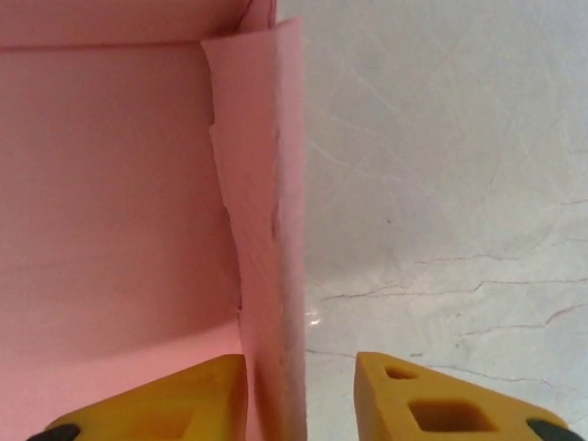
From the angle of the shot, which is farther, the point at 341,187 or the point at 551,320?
the point at 551,320

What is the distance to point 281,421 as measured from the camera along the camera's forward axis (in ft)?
0.238

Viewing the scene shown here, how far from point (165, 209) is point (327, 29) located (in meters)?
0.053

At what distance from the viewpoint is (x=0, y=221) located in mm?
87

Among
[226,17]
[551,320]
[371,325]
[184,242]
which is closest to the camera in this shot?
[226,17]

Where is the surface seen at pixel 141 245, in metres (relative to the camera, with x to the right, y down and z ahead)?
(-0.034, 0.006, 0.097)

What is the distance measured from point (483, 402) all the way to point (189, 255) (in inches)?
2.60

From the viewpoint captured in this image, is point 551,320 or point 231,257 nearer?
point 231,257

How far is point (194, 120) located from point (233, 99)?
0.060 feet

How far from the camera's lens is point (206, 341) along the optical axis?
0.109m

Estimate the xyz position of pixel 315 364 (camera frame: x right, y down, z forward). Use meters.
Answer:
(0.006, 0.040, 0.122)

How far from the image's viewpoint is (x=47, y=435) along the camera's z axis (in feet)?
0.204

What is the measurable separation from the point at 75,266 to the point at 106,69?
0.042 m

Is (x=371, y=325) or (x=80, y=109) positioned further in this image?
(x=371, y=325)

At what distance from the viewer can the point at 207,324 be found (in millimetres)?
108

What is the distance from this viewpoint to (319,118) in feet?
0.328

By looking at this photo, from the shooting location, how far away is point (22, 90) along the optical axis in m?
0.081

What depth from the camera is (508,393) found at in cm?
15.0

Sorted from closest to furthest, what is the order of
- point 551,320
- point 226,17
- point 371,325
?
point 226,17, point 371,325, point 551,320

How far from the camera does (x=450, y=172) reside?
0.377ft

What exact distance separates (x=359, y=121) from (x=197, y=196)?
0.136 ft

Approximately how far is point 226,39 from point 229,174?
0.025 m

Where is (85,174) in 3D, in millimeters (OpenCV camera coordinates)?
(-43, -9, 89)
